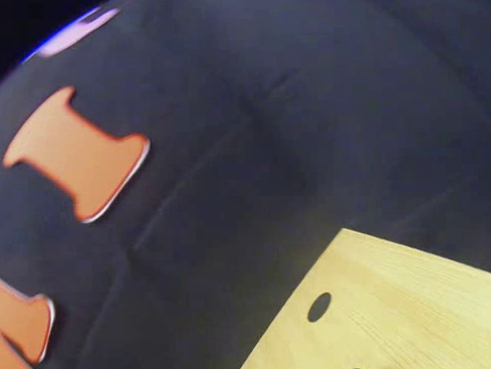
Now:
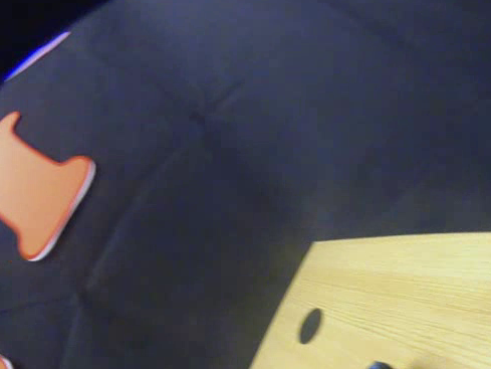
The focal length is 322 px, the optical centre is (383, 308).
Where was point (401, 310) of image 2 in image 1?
[388, 314]
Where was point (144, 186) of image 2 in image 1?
[191, 165]
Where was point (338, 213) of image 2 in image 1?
[370, 205]
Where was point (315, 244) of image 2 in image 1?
[342, 231]
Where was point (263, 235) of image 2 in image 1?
[297, 218]
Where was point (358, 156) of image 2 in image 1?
[396, 156]
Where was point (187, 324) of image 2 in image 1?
[216, 287]
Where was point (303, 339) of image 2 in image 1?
[311, 317]
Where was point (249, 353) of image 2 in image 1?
[267, 318]
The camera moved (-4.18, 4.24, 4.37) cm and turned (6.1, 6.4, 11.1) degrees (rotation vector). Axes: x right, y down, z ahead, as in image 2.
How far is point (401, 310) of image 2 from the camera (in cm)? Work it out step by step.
Match in image 1: (388, 314)
Lens distortion: small
With the camera's turn undone = (388, 314) rotated by (-6.1, -6.4, -11.1) degrees = (356, 351)
Shift in x = 356 - 401 = -45 px
Pixels from centre = 356 - 383 = -27 px
Depth = (focal length * move right - pixels from centre * move ahead) / shift = (322 * (-4.18) - (-27) * 4.37) / (-45) = (-1345.96 - (-117.99)) / (-45) = -1227.97 / (-45) = 27.3 cm
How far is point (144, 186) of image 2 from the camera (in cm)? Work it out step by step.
Match in image 1: (191, 165)
Lens distortion: too large to triangulate
Depth: about 29.7 cm
